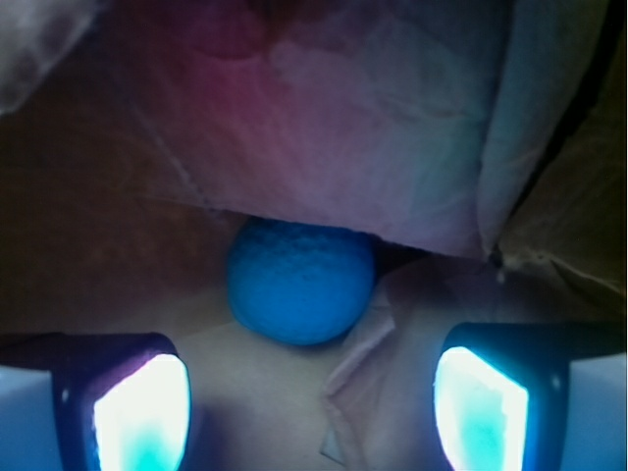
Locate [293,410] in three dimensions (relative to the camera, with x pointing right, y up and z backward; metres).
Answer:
(-0.001, -0.050, -0.094)

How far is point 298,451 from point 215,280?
0.190 feet

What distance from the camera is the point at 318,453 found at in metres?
0.09

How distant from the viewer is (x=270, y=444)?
0.09 metres

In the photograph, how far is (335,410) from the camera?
9.1cm

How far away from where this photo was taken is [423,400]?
0.09 metres

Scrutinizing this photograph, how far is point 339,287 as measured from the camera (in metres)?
0.09

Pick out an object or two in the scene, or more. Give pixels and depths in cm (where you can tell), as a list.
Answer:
- paper wall (393, 129)
- blue ball (301, 281): 8.3 cm

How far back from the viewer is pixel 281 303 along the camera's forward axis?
84mm

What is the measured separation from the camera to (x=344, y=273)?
0.09 m

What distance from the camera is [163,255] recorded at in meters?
0.11

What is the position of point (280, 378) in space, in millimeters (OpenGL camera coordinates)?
(-6, -42, -98)

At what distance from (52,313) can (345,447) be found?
0.329ft

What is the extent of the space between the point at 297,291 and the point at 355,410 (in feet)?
0.13

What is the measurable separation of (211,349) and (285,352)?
23 mm
